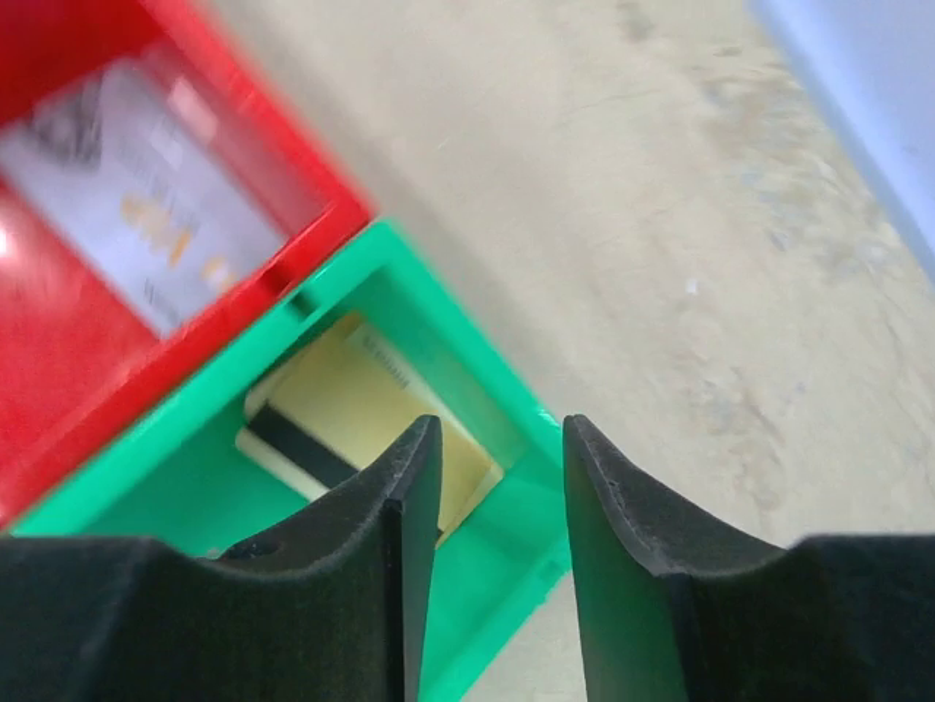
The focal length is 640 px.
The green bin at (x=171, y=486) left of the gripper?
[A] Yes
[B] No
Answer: A
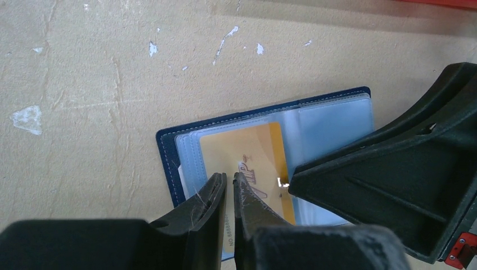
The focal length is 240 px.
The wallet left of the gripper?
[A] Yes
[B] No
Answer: B
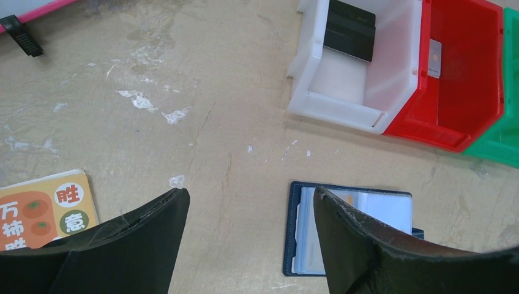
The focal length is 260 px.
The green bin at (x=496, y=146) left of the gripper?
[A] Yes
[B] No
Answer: B
